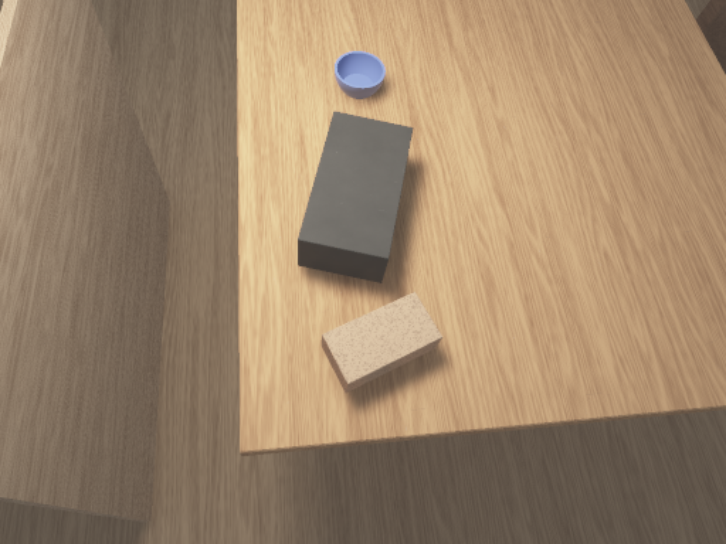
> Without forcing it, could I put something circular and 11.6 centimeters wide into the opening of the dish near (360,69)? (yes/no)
No.
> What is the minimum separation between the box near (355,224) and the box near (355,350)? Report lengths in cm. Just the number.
4.8
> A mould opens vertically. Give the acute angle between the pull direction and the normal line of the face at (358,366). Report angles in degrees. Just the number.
0
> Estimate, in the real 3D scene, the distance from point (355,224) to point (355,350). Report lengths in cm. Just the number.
17.6
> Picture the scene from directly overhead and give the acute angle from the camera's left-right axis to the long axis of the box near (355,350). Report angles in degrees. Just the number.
28
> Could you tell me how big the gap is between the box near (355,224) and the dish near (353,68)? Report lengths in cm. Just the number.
9.7
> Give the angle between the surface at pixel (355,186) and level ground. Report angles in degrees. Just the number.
0
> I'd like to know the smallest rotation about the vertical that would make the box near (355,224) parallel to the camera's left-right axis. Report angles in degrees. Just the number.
79
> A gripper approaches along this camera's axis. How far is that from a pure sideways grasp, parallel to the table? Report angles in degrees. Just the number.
63
